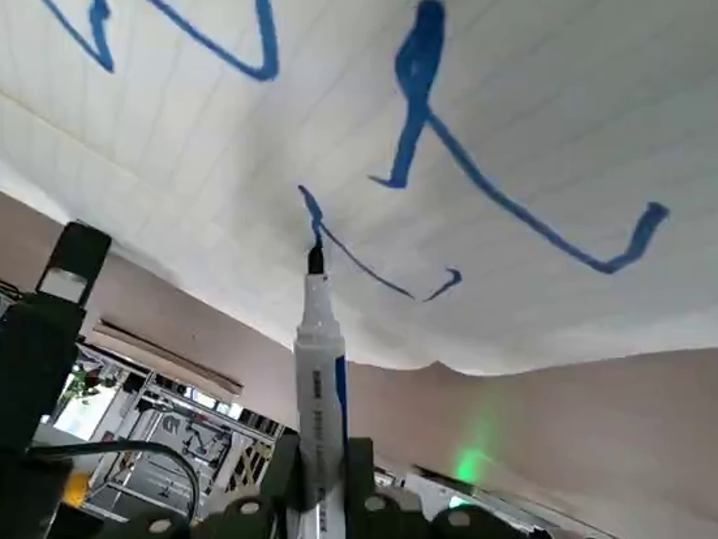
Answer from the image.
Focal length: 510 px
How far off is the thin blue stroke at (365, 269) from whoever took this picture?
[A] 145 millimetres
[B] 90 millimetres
A
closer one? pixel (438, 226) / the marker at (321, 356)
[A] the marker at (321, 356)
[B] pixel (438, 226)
B
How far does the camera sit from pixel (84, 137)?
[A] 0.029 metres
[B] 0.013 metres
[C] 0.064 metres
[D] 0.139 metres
D
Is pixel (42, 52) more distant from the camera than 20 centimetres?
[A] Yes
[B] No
B
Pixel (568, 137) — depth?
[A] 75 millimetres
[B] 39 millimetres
A
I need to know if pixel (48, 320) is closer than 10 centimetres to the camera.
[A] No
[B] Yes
A
